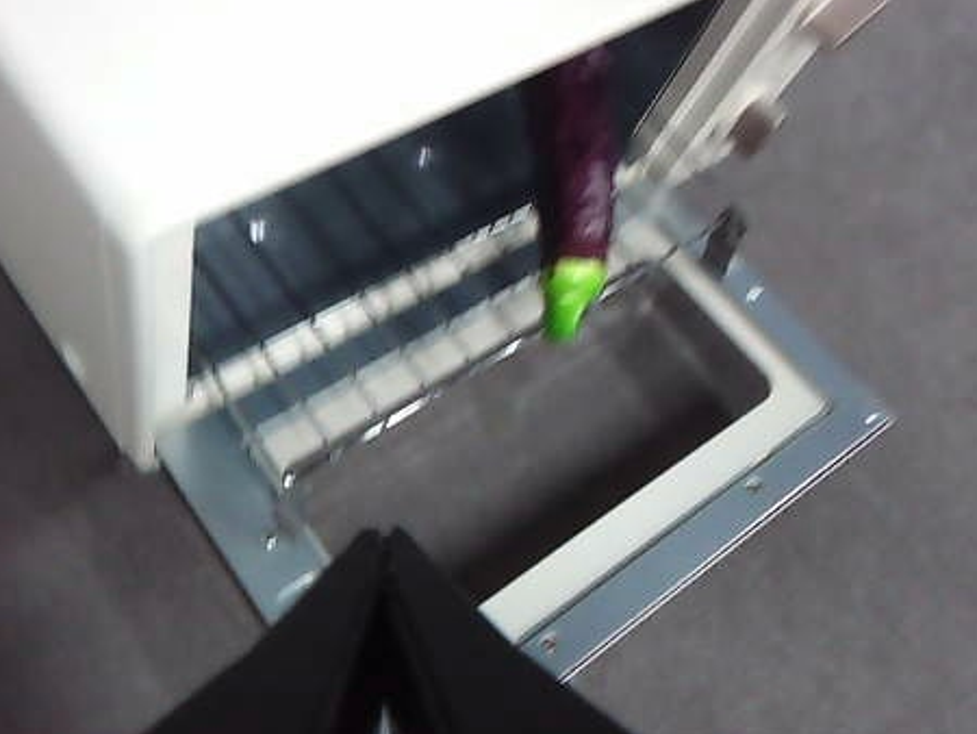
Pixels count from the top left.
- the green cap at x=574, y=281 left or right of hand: right
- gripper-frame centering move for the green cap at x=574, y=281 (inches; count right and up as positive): [3.0, -1.4]
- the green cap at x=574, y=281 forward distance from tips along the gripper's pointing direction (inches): 10.8
